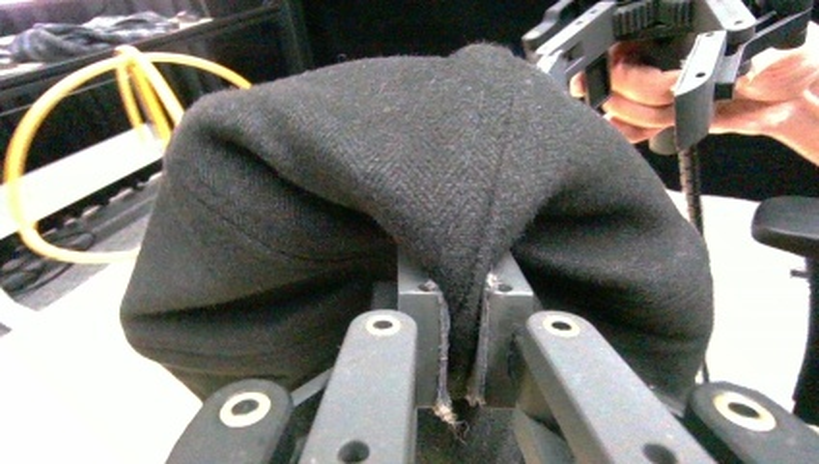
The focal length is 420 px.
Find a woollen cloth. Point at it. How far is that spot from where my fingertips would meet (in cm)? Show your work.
Where the fingertips would meet: pixel (445, 260), depth ≈ 11.4 cm
Woollen cloth: pixel (387, 194), depth ≈ 8.0 cm
Ahead = object depth - fingertip depth = 8.0 - 11.4 = -3.4 cm
Right of the fingertips ≈ -1.4 cm
Down from the fingertips ≈ -1.5 cm
Distance = sqrt(ahead^2 + right^2 + down^2) = sqrt((-3.4)^2 + (-1.4)^2 + (-1.5)^2) = 4.0 cm
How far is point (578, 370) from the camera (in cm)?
6.2
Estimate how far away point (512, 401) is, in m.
0.086
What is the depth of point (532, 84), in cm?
9.6
